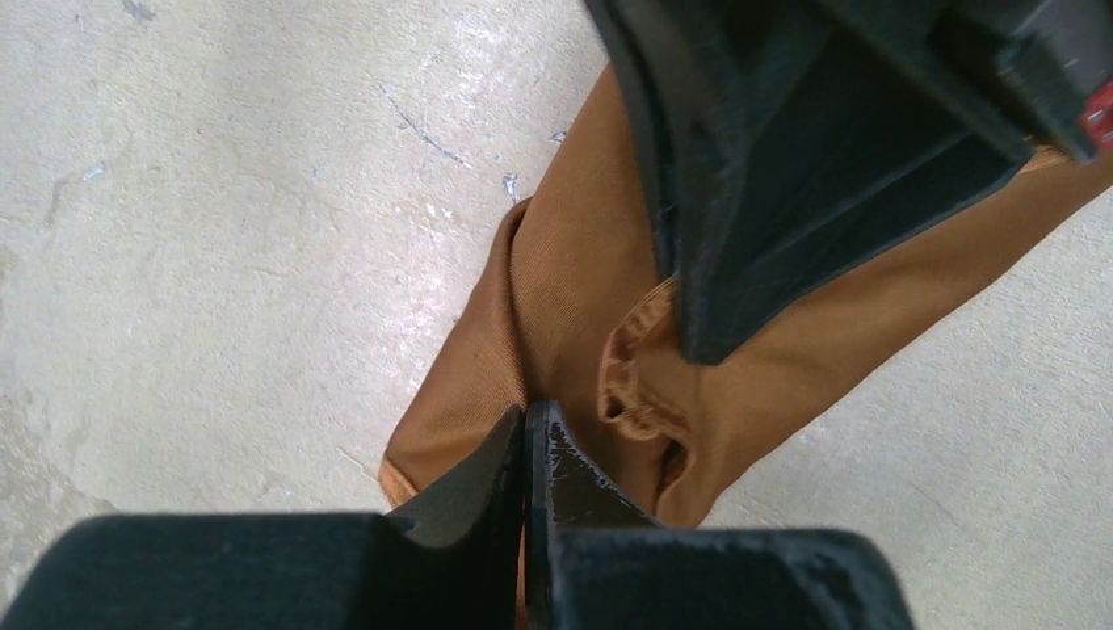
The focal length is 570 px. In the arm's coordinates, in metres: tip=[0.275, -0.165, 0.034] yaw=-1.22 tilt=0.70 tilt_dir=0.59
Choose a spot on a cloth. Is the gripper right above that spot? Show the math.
Cloth: at (562, 335)
Going straight down, the gripper lands at: (554, 391)
Gap right in the picture ≈ 0.005 m
Gap up in the picture ≈ 0.019 m
Picture right, in the arm's axes = (cos(yaw), sin(yaw)) = (cos(-1.22), sin(-1.22)) = (0.344, -0.939)
Picture up, in the arm's axes = (-sin(yaw), cos(yaw)) = (0.939, 0.344)
Move = gap right * picture right + gap up * picture up = 0.005 * (0.344, -0.939) + 0.019 * (0.939, 0.344) = (0.020, 0.002) m
New position = tip + move = (0.275, -0.165) + (0.020, 0.002) = (0.295, -0.163) m
Length of the move = sqrt(0.020^2 + 0.002^2) = 0.02010 m
Lined up (within 0.02 m)? 0.02010 >= 0.02, so no
